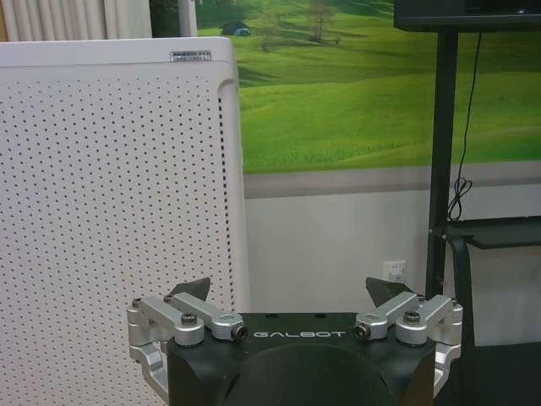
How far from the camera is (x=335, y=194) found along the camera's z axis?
3.847 feet

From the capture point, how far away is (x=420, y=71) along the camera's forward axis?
3.619ft

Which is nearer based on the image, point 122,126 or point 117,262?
point 122,126

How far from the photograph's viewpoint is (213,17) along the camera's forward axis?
3.450 ft

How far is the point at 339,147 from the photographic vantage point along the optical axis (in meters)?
1.142

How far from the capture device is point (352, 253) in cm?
121.7

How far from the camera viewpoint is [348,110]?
3.672 feet

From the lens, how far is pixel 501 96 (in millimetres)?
1127

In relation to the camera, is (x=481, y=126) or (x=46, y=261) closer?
(x=46, y=261)

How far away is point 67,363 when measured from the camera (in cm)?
67.6

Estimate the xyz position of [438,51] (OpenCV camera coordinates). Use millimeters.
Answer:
(496, -469, 983)

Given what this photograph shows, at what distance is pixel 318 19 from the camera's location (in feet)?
3.487

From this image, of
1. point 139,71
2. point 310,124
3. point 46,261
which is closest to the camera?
point 139,71

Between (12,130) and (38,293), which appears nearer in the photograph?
(12,130)

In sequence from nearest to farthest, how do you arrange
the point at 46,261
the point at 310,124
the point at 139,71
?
the point at 139,71 < the point at 46,261 < the point at 310,124

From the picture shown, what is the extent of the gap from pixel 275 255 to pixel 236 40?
73.5 cm

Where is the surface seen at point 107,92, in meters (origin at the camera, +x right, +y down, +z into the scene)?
(-0.289, -0.204, 0.582)

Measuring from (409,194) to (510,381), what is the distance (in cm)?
69.2

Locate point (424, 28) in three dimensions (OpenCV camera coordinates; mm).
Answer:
(396, -466, 853)

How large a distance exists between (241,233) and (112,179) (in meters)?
0.261

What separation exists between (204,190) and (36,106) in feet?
1.073

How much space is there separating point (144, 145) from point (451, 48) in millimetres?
899

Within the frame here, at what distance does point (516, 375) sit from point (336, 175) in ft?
2.964
